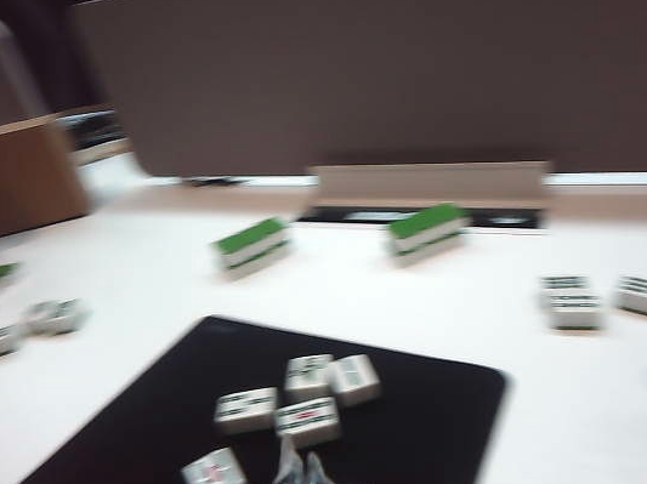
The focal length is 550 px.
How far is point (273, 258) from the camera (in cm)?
75.4
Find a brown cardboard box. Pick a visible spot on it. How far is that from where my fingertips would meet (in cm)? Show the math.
Where the fingertips would meet: pixel (302, 471), depth ≈ 9.6 cm
Brown cardboard box: pixel (20, 184), depth ≈ 98.4 cm
Forward = object depth - fingertip depth = 98.4 - 9.6 = 88.8 cm
Right of the fingertips ≈ -58.4 cm
Down from the fingertips ≈ -16.5 cm
Distance = √(forward² + right² + down²) = √(88.8² + (-58.4)² + (-16.5)²) = 107.6 cm
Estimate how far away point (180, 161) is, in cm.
103.3
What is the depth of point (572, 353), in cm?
49.9
